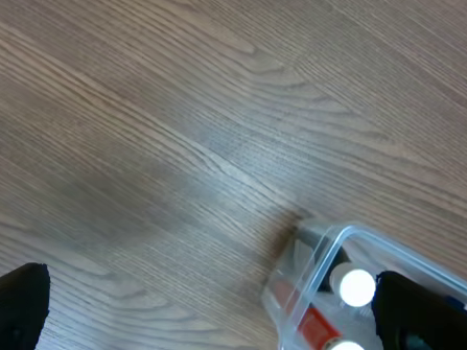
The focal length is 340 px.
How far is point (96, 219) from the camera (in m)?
0.347
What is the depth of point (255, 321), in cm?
37.3
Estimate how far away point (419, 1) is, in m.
0.395
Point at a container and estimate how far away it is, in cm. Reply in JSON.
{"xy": [319, 322], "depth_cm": 27.7}
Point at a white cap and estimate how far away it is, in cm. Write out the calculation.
Location: (351, 280)
Opposite edges: (340, 297), (366, 270)
Size in the image = √((366 − 340)² + (297 − 270)²) = 37 px
Actual size ≈ 2.9 cm
Depth = focal length × actual size ÷ size in the image = 340 × 2.9 ÷ 37 = 26.6 cm
